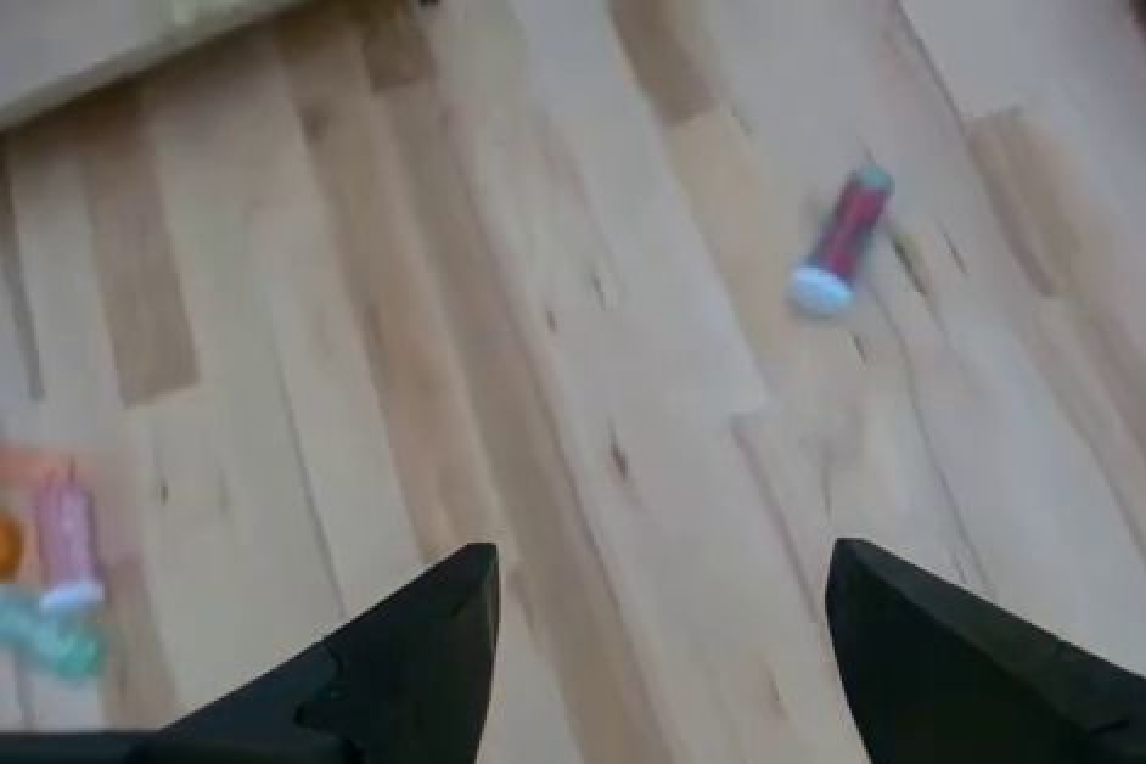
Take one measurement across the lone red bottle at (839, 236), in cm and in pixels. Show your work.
Actual size ≈ 7.1 cm
Endpoints: (812, 315), (865, 166)
Size in pixels = √((865 - 812)² + (315 - 166)²) = 158 px
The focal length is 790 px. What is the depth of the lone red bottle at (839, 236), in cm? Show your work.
Depth = focal length · actual size / size in pixels = 790 · 7.1 / 158 = 35.5 cm
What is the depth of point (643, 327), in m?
0.369
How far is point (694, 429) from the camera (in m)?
0.356
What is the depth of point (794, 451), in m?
0.346
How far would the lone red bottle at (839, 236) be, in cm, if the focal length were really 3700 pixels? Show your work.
Depth = focal length · actual size / size in pixels = 3700 · 7.1 / 158 = 166.3 cm
